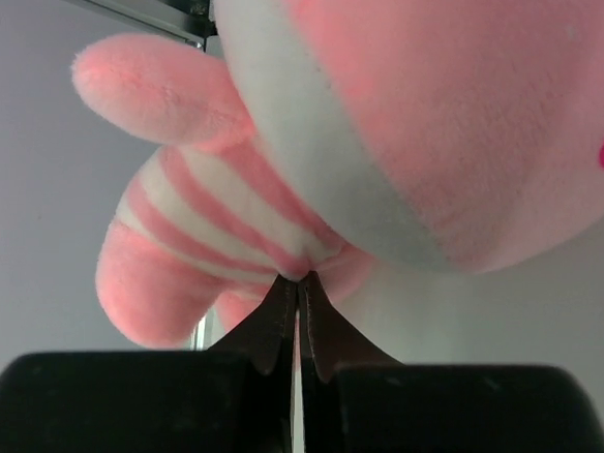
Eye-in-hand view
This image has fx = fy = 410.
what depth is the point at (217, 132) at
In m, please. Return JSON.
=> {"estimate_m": 0.109}
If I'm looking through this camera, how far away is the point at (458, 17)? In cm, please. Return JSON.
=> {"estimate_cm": 8.4}
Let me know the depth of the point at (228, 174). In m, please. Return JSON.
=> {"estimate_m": 0.118}
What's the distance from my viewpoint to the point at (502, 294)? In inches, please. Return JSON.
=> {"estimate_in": 5.3}
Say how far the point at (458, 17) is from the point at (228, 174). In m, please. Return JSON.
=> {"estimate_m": 0.070}
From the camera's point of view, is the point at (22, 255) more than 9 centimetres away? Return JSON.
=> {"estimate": true}
